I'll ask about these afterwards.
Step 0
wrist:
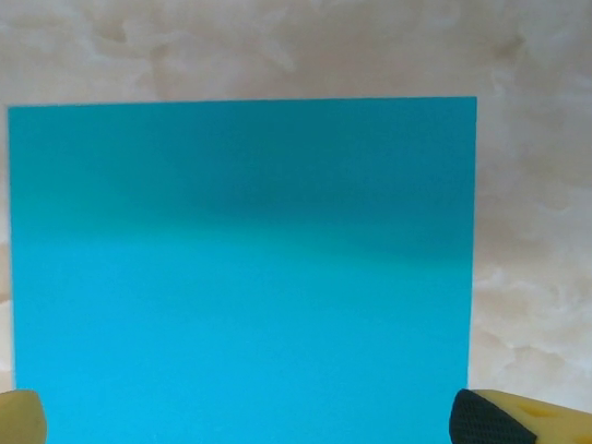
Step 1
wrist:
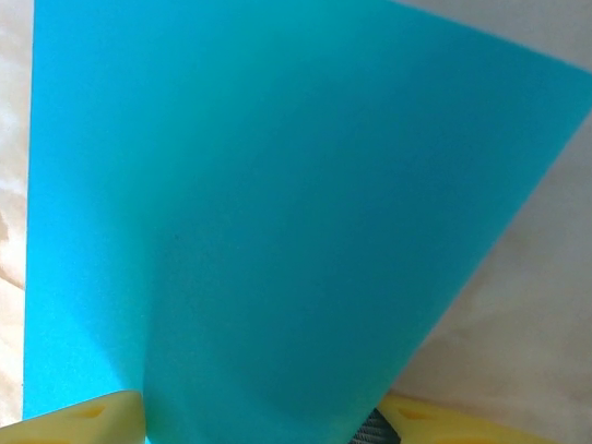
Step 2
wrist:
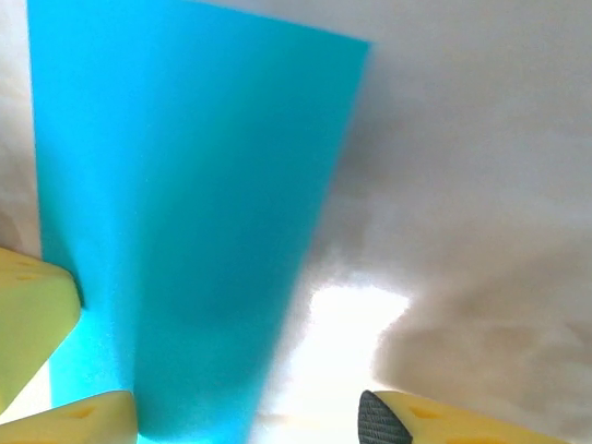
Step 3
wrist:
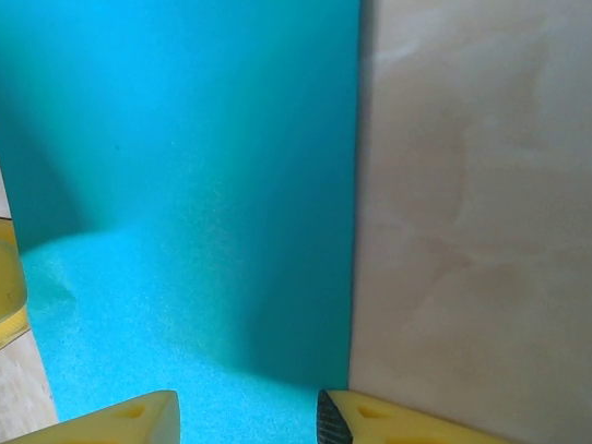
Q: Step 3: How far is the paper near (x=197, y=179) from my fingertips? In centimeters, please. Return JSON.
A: {"answer_cm": 5.3}
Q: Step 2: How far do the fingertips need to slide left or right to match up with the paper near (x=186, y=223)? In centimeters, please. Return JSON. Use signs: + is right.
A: {"right_cm": -1.6}
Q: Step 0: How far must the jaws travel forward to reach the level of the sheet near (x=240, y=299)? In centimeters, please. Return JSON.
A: {"answer_cm": 8.0}
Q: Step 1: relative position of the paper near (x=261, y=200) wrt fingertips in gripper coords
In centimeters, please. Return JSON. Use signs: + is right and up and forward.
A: {"right_cm": 0.1, "up_cm": 4.8, "forward_cm": 0.1}
